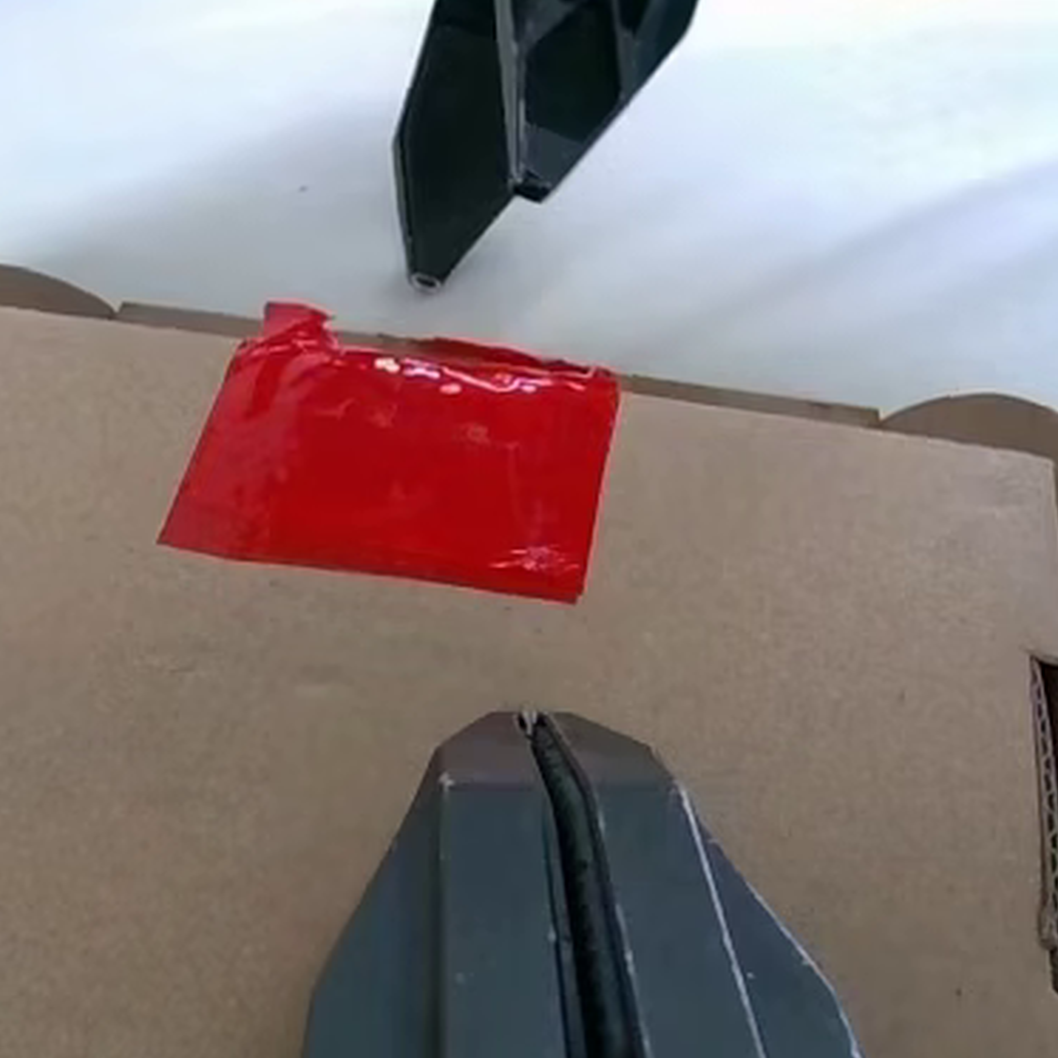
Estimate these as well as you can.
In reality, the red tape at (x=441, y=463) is 5 centimetres wide.
